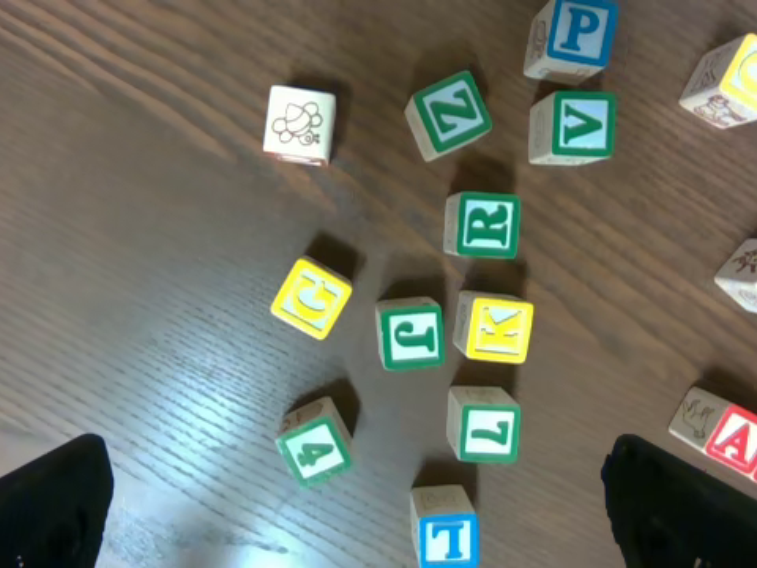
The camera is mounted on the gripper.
For alignment with the pale picture cube at pixel (303, 108), what lateral step should the arm take?
=> left: 23 mm
What's the sideways correction so the jaws line up with the yellow cube at pixel (313, 297)?
=> left: 19 mm
How far forward along the gripper's axis does the pale picture cube at pixel (303, 108) sit relative to the gripper's fingertips?
=> 177 mm
Is the yellow cube at pixel (313, 297) still farther away than 87 mm along the line the tool tip is pointing? Write 1 for yes and 0 for no.
=> 1
